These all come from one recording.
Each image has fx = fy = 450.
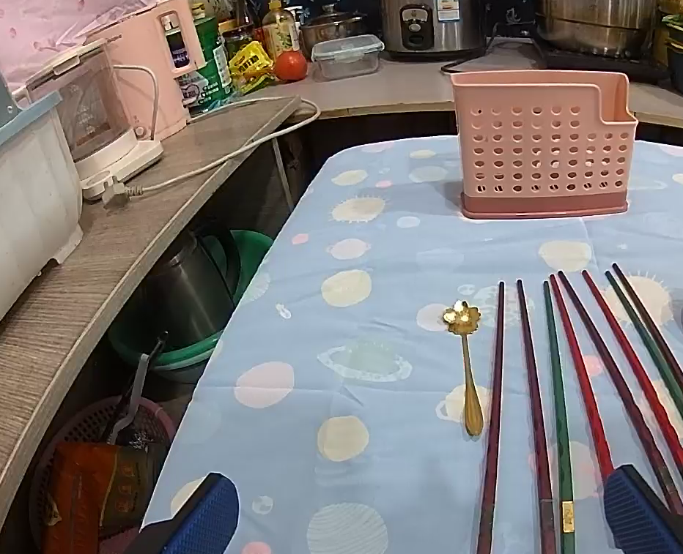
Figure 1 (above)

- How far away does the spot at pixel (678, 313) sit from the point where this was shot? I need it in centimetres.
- About 29.4 cm
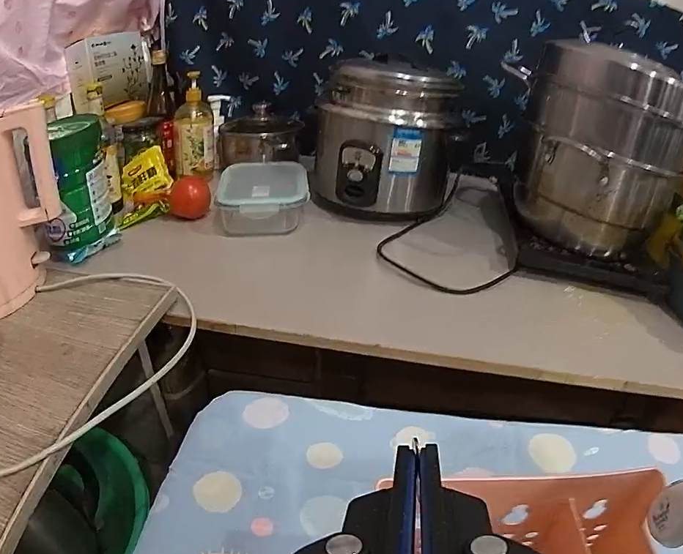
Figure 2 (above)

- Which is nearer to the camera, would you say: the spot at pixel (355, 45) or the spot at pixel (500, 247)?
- The spot at pixel (500, 247)
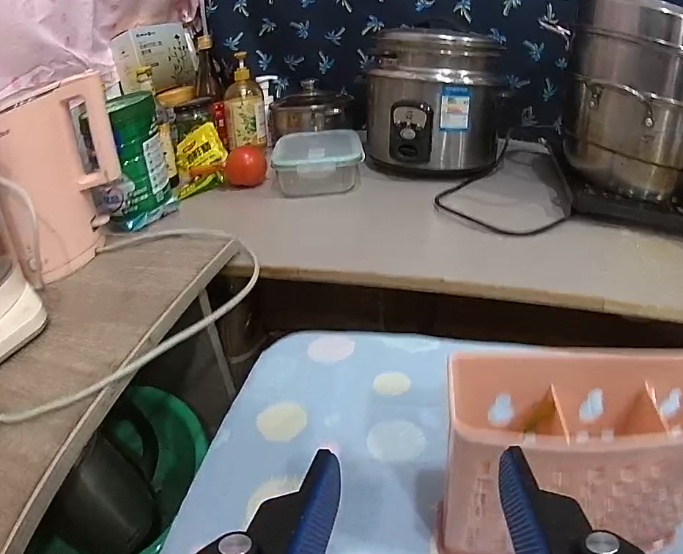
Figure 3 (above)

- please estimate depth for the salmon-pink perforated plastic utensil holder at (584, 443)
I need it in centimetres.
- About 17.0 cm
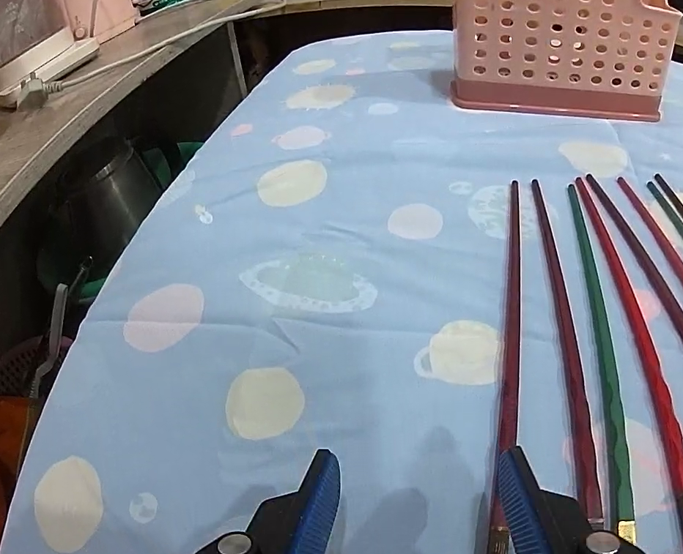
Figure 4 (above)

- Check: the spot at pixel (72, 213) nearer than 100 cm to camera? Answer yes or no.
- Yes
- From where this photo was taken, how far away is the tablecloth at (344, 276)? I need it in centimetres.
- About 22.3 cm
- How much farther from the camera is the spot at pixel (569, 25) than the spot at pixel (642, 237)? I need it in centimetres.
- About 5.4 cm
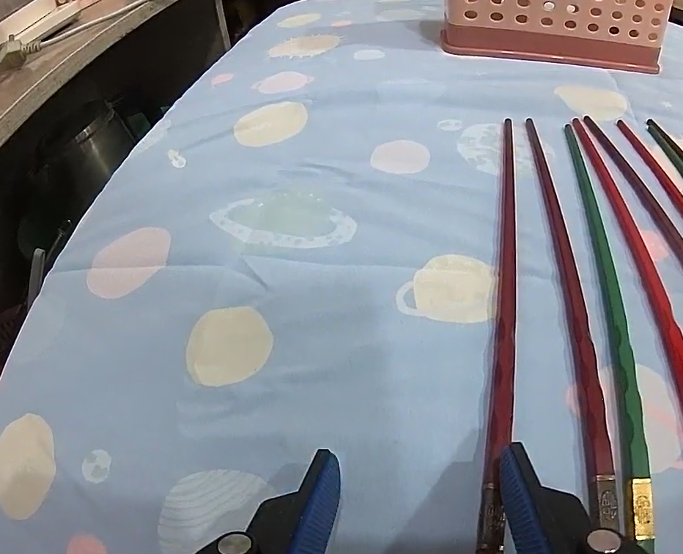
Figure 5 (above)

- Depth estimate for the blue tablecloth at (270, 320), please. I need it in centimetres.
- About 16.8 cm
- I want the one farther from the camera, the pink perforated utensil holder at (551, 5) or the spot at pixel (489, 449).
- The pink perforated utensil holder at (551, 5)
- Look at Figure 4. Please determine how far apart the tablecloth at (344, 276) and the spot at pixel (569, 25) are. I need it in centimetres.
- About 25.3 cm
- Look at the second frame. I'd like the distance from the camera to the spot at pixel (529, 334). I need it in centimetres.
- About 52.6 cm
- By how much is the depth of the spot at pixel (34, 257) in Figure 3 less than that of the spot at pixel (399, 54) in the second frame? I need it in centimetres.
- 38.2 cm
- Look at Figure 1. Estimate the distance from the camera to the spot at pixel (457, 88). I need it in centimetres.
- About 38.4 cm
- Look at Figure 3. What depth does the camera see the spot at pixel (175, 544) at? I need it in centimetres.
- About 28.6 cm
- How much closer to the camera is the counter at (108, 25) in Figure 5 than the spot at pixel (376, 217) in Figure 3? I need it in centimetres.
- 31.4 cm
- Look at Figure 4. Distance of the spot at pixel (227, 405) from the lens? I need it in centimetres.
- About 18.3 cm
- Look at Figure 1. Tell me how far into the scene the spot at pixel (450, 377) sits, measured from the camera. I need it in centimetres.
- About 30.4 cm
